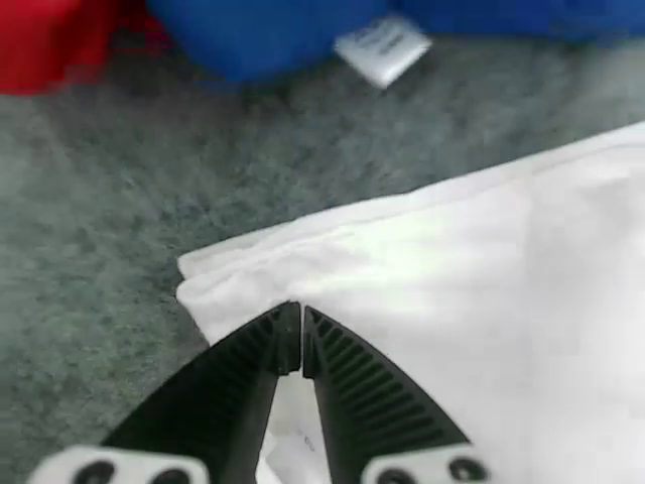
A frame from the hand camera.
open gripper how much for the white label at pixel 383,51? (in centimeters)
~1.7 cm

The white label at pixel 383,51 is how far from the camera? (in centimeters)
~10.2 cm

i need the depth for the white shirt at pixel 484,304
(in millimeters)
~142 mm

